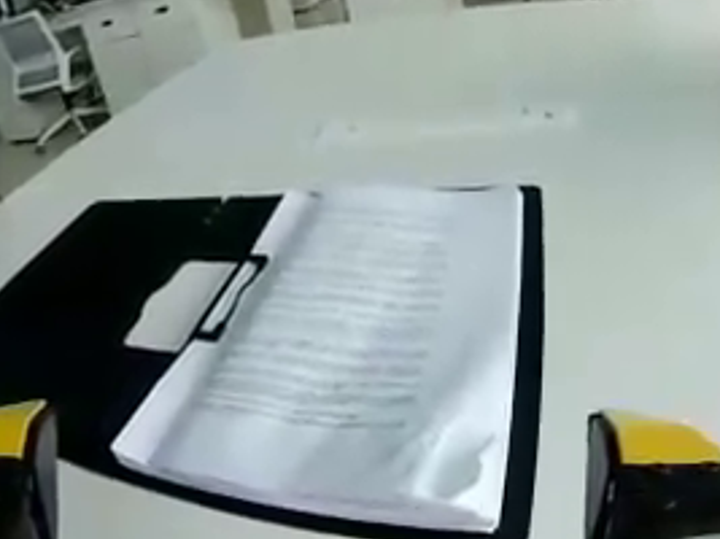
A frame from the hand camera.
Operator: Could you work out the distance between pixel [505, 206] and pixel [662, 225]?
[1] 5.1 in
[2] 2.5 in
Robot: 1
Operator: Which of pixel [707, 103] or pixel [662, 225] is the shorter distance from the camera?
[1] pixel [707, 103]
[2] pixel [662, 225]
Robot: 2
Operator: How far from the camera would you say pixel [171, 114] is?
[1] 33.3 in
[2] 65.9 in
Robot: 1
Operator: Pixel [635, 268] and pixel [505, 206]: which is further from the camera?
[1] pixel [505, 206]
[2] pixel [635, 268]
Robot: 1
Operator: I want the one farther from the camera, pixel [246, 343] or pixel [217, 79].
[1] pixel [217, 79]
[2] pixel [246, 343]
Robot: 1
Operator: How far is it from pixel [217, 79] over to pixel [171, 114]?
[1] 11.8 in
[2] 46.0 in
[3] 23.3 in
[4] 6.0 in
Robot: 4
